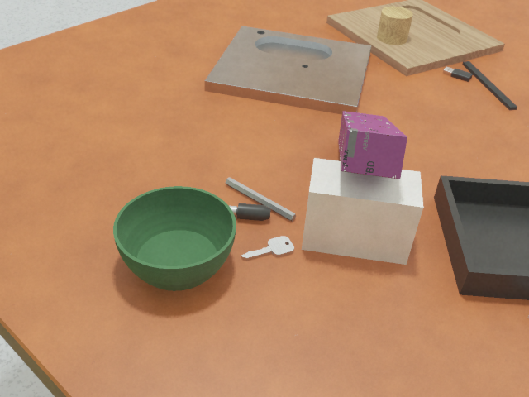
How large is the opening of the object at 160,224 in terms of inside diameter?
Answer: ~9.2 centimetres.
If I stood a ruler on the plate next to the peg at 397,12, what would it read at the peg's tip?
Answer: ~3.8 centimetres.
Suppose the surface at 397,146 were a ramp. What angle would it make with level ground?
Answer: ~63°.
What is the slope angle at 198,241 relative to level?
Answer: ~0°.
